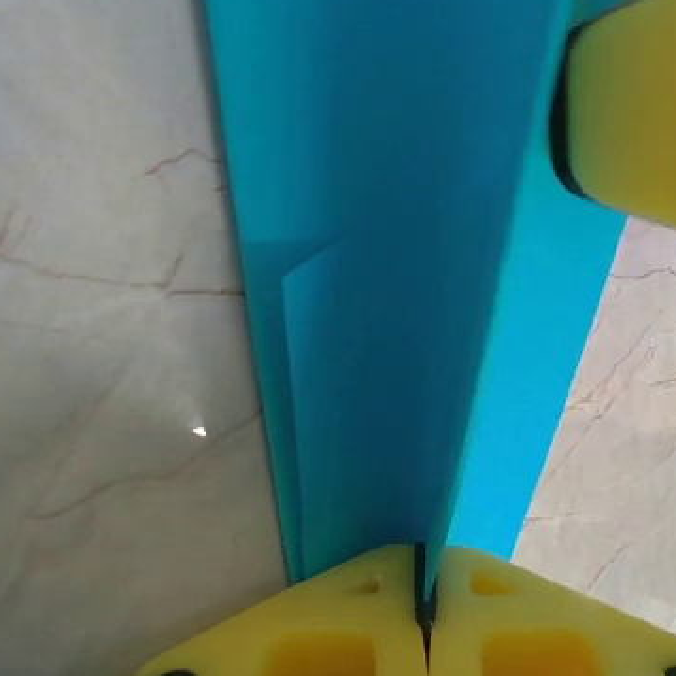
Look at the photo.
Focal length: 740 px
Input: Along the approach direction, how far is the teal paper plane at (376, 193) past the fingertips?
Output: 0.7 centimeters
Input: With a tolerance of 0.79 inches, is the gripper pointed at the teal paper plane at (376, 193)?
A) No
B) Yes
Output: A
